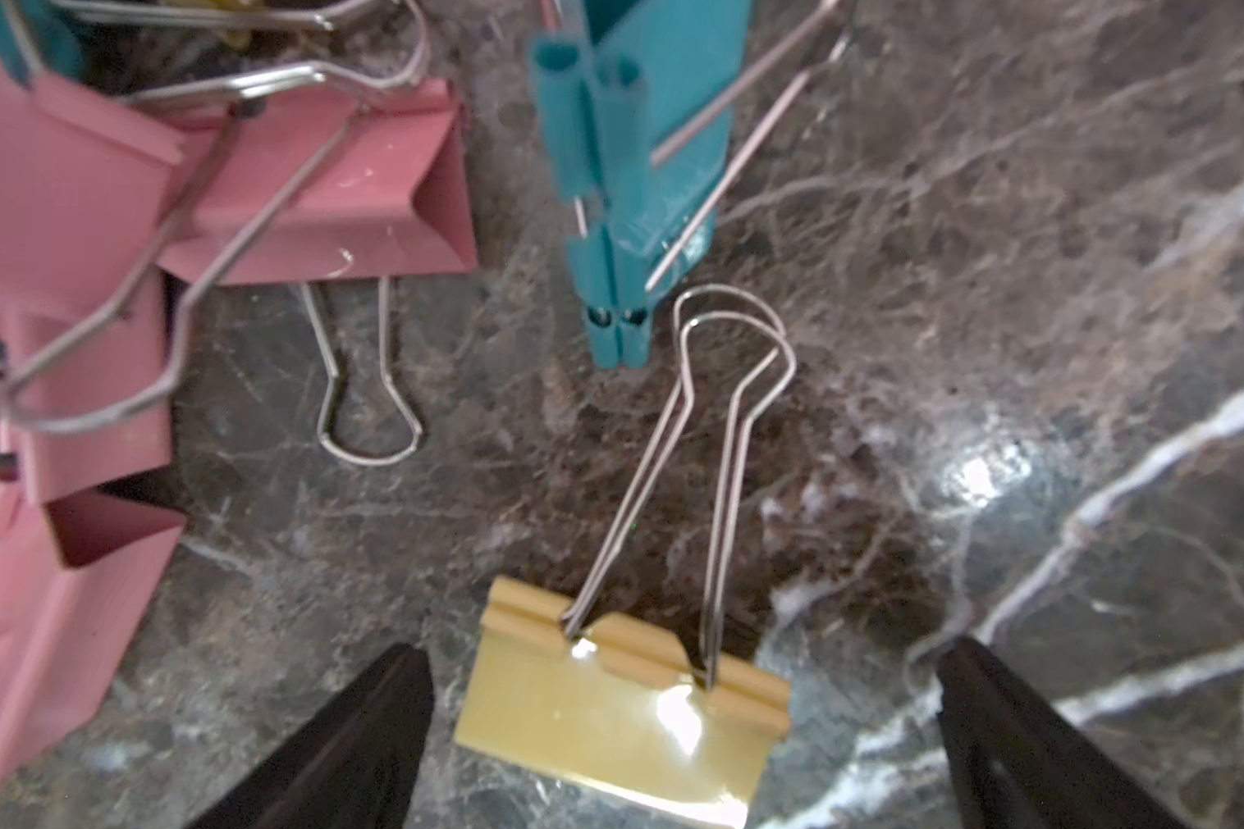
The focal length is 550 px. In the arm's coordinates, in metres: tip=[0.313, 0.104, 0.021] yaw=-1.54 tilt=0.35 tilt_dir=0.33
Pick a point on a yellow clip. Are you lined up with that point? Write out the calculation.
Yellow clip: pixel (619, 712)
Going straight down, the gripper lands at: (679, 675)
Error right in the picture: about -0.009 m
Error up in the picture: about -0.001 m
Picture right, in the arm's axes = (cos(yaw), sin(yaw)) = (cos(-1.54), sin(-1.54)) = (0.031, -1.000)
Picture up, in the arm's axes = (-sin(yaw), cos(yaw)) = (1.000, 0.031)
Move = error right * picture right + error up * picture up = -0.009 * (0.031, -1.000) + (-0.001) * (1.000, 0.031) = (-0.001, 0.009) m
New position = tip + move = (0.313, 0.104) + (-0.001, 0.009) = (0.312, 0.113) m
Distance to move = sqrt((-0.001)^2 + 0.009^2) = 0.009 m
Lined up (within 0.02 m)? 0.009 < 0.02, so yes
